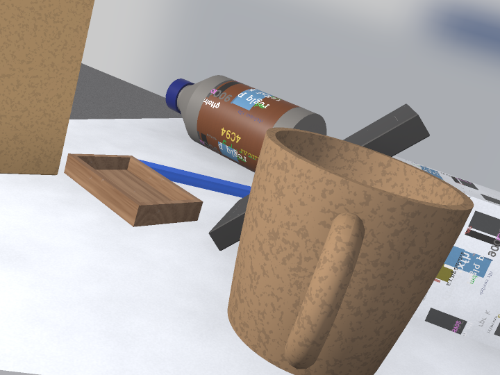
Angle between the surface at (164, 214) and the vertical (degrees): 0
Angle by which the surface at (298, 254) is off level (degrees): 85
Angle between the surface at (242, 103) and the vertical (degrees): 41
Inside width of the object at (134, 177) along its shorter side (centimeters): 3.7
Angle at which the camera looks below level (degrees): 16
